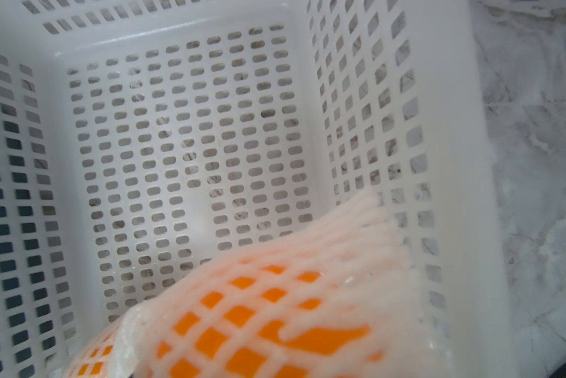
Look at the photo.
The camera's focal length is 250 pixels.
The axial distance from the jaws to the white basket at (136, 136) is 14 cm.
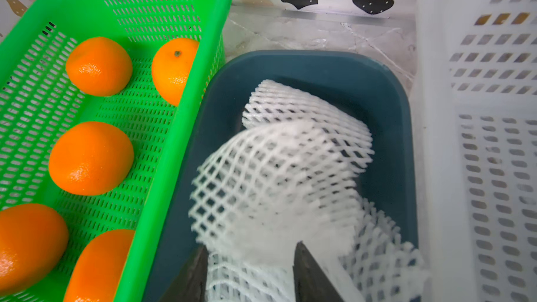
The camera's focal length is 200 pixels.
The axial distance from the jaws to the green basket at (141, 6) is 24 cm.
